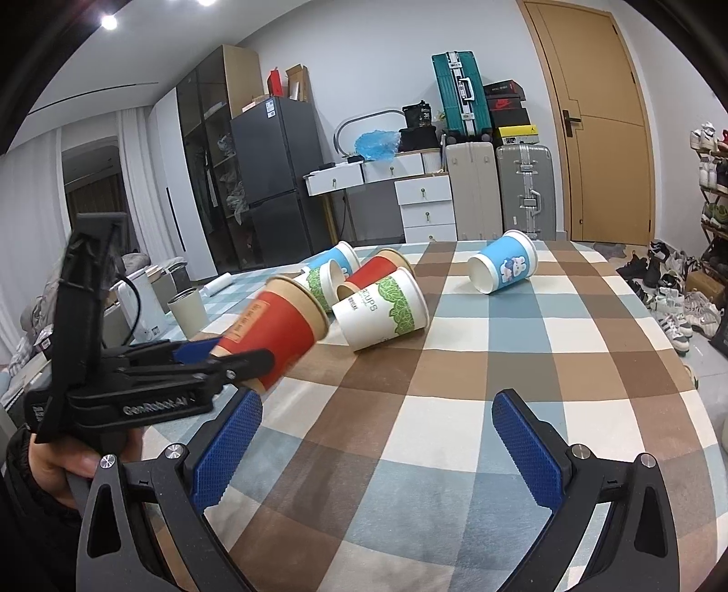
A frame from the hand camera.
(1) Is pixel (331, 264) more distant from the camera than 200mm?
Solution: yep
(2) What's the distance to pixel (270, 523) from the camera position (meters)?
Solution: 0.133m
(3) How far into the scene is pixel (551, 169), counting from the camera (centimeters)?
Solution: 127.3cm
